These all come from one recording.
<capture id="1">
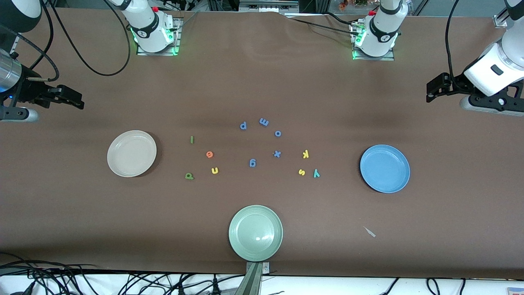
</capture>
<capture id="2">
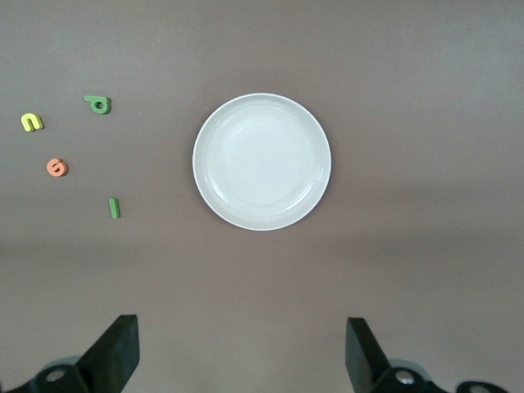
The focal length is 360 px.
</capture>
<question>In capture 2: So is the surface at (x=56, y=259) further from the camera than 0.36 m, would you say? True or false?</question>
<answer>True</answer>
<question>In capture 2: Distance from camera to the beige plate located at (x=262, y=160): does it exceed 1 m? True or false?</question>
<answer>False</answer>
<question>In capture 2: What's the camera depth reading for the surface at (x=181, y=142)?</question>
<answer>Roughly 0.528 m</answer>
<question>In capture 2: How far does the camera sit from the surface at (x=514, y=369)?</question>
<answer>Roughly 0.600 m</answer>
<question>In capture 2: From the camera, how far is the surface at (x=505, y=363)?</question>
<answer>Roughly 0.597 m</answer>
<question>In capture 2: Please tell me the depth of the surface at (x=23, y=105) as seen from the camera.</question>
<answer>Roughly 0.520 m</answer>
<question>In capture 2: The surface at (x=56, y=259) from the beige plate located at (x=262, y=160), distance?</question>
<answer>Roughly 0.370 m</answer>
